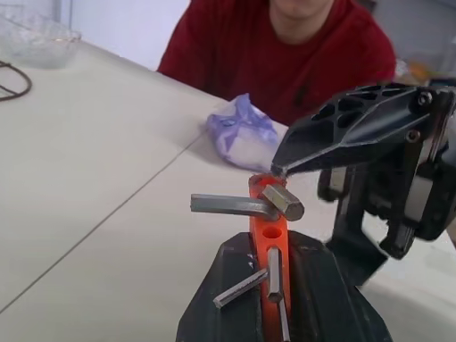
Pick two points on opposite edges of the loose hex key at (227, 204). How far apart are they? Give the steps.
Real size ≈ 2.1 cm
Opposite edges: (190, 201), (277, 210)
Apparent size = √((277 − 190)² + (210 − 201)²) = 87 px
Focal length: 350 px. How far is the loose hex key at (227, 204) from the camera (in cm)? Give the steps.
Distance from the camera = focal length × real size / apparent size = 350 × 2.1 / 87 = 8.4 cm
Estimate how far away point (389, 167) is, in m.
0.14
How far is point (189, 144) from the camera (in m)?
0.47
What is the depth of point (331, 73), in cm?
70.7
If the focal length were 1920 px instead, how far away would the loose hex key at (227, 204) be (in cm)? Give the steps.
Distance from the camera = focal length × real size / apparent size = 1920 × 2.1 / 87 = 46.3 cm
